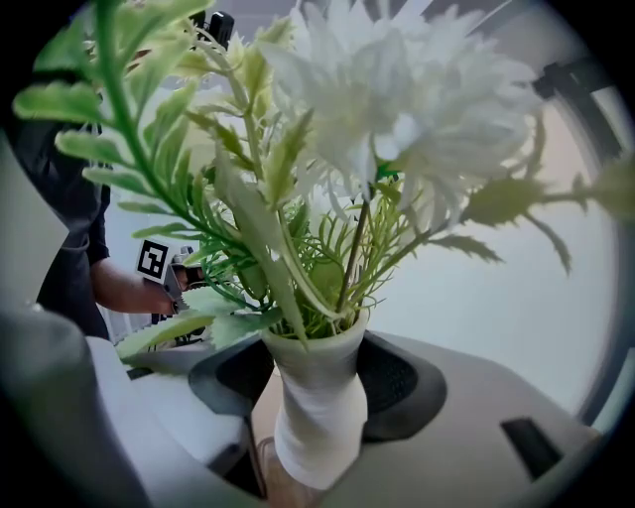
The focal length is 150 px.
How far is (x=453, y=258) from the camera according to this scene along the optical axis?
1.908 ft
